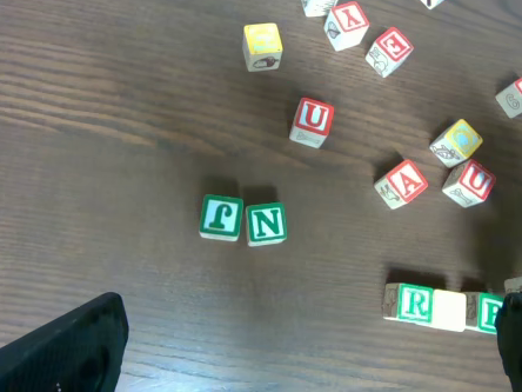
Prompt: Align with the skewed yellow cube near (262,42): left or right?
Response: Looks like left.

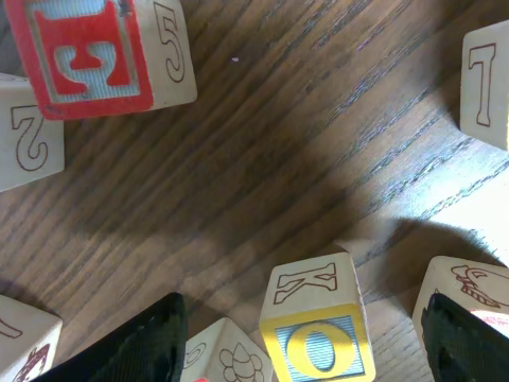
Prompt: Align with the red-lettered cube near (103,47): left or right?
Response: Looks like left.

